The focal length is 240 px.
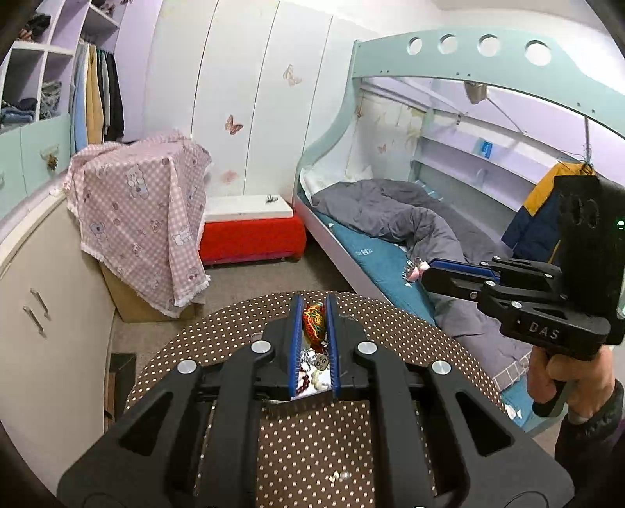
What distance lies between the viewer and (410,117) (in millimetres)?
1814

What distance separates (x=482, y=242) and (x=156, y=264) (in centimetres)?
163.0

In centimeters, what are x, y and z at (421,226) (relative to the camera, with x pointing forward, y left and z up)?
(111.8, -53.2, 7.7)

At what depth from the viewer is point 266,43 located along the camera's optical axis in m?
1.128

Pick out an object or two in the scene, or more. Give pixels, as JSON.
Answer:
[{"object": "red braided cord charm", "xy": [313, 322]}]

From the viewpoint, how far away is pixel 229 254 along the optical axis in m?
1.433

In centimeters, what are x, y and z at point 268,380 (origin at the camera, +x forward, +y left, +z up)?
(6.7, 1.4, -4.4)

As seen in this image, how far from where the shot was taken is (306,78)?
1.366m

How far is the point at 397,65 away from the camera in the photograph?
1.028 metres

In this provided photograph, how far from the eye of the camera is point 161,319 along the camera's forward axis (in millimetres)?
1003

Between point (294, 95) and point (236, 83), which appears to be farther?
point (294, 95)

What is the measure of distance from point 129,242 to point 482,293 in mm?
1053

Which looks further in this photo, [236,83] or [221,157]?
[221,157]

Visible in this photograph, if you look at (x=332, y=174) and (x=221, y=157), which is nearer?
(x=221, y=157)

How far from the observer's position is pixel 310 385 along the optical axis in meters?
0.266

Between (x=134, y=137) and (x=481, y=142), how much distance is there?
7.760 ft

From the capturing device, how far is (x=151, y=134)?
3.715 feet

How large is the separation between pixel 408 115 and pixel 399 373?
223.2cm
